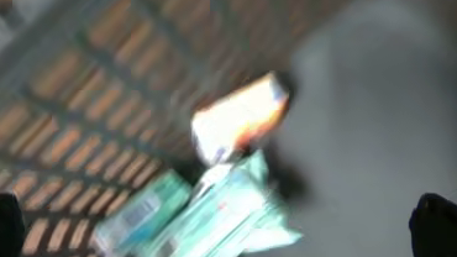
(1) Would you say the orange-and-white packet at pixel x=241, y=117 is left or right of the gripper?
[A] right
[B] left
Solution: A
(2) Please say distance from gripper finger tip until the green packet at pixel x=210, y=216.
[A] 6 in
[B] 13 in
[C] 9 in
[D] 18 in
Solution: C
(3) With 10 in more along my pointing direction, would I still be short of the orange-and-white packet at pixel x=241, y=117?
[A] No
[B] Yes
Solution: A
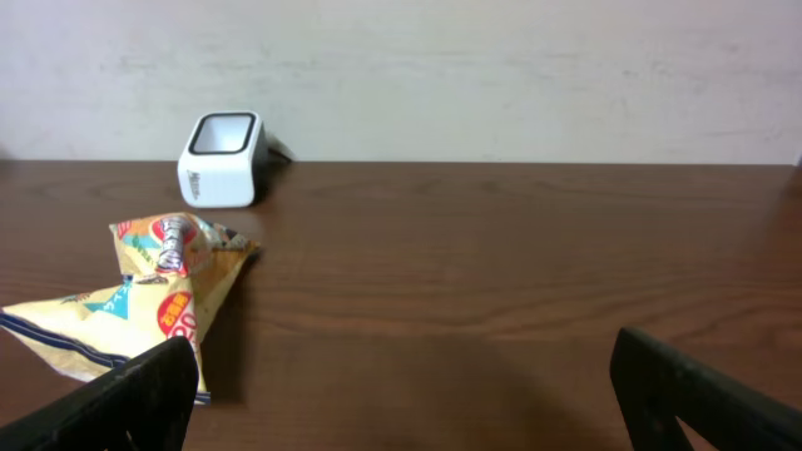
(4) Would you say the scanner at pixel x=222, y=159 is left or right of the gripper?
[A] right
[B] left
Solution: B
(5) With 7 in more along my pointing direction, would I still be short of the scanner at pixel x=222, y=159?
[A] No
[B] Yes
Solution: B
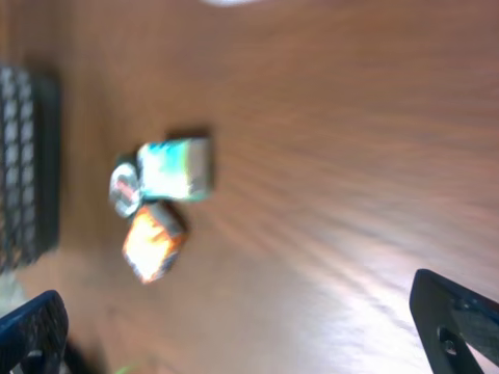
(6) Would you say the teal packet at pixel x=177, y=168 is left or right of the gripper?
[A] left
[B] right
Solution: A
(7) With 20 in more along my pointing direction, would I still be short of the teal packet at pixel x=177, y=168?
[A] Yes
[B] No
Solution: B
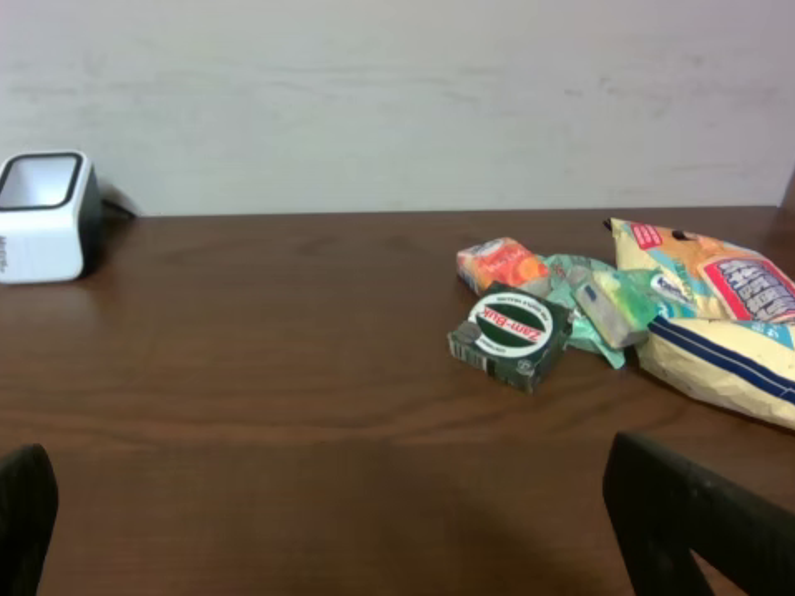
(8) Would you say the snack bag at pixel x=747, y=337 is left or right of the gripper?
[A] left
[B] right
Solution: B
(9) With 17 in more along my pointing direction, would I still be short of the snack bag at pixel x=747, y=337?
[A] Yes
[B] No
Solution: B
